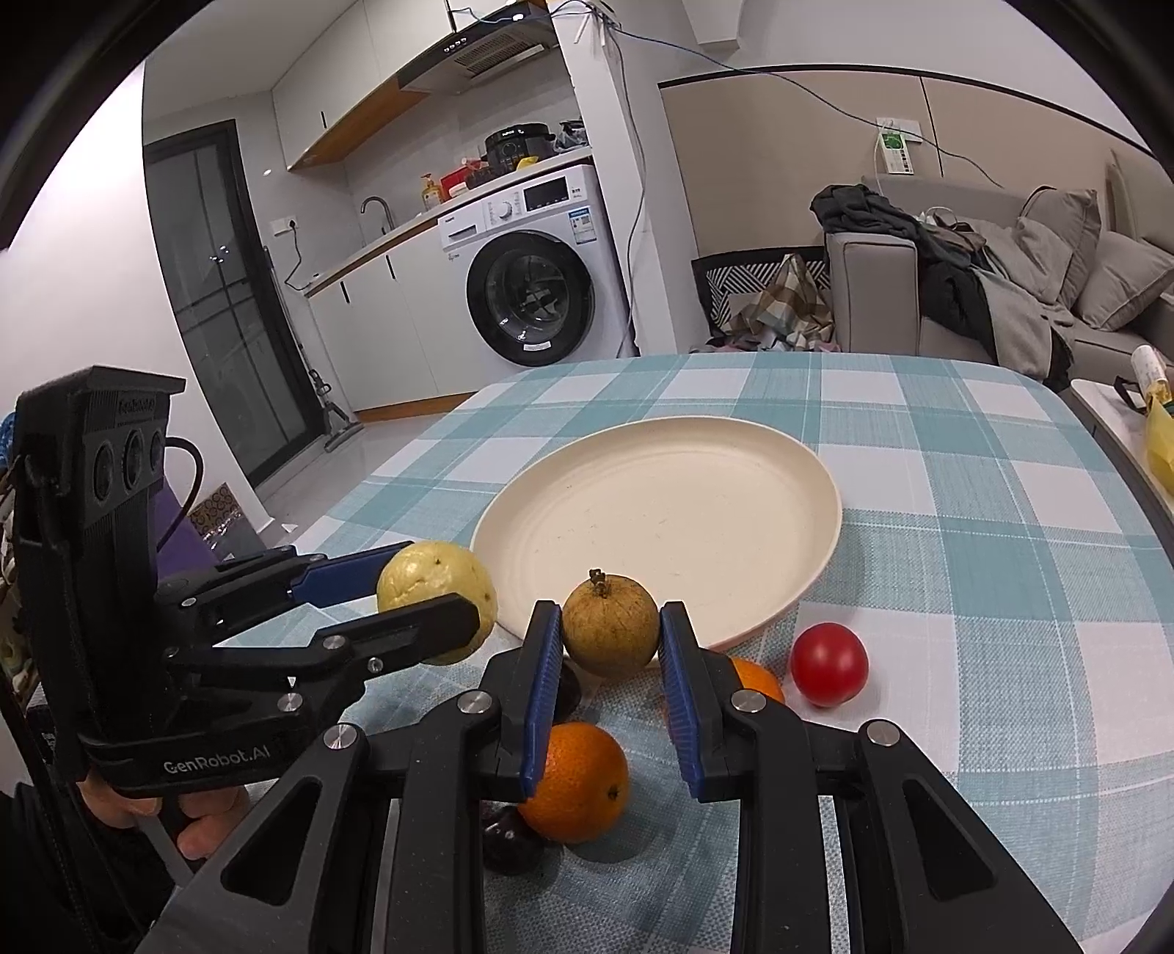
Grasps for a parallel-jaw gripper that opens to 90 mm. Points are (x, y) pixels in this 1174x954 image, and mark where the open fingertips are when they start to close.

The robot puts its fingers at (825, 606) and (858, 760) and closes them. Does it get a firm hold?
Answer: No

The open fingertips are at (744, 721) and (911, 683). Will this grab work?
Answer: Yes

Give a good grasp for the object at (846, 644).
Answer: [[773, 749], [859, 618]]

